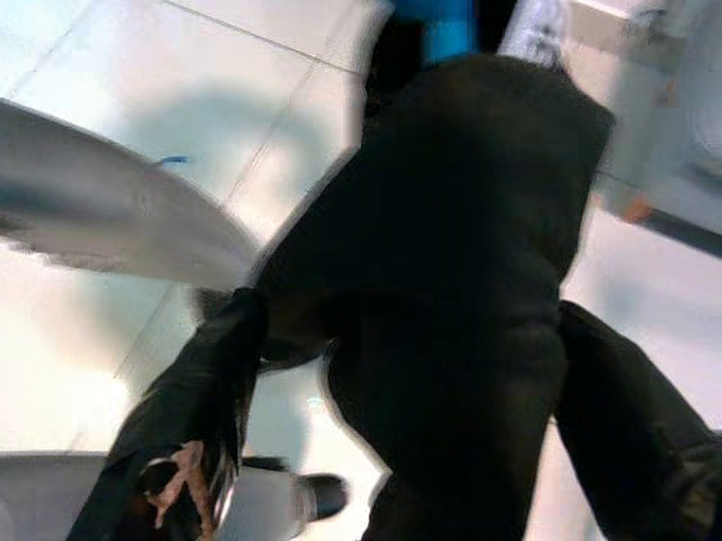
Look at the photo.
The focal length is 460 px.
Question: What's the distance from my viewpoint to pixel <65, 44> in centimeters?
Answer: 96.0 centimetres

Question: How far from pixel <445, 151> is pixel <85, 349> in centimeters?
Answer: 81.6 centimetres

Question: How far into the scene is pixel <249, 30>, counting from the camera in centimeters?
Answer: 101.9 centimetres

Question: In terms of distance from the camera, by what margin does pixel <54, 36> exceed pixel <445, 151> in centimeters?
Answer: 87.9 centimetres

